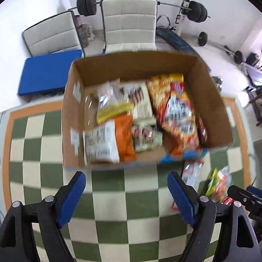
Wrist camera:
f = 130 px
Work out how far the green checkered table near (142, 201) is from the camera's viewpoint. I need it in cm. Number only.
26.4

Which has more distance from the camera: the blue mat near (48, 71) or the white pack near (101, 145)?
blue mat

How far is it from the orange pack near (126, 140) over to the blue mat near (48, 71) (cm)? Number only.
72.2

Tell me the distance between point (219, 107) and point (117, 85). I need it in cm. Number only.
25.1

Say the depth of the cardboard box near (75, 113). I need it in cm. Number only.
26.1

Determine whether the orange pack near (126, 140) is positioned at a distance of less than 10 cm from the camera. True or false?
false

